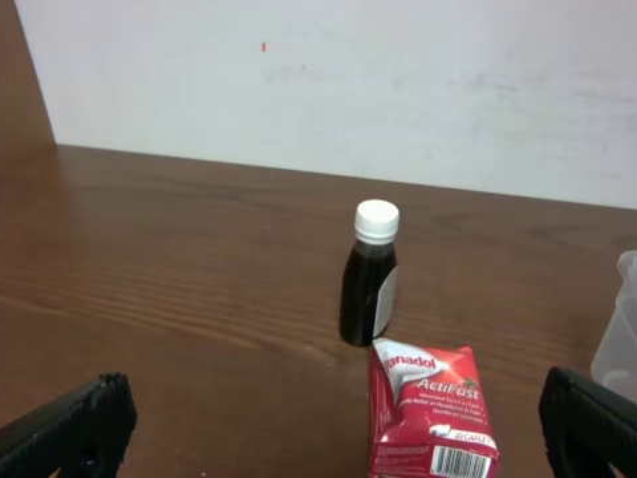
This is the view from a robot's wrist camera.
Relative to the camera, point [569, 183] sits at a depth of 56.8 centimeters.
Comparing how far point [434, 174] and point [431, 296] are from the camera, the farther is point [434, 174].
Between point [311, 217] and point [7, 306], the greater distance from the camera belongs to point [311, 217].
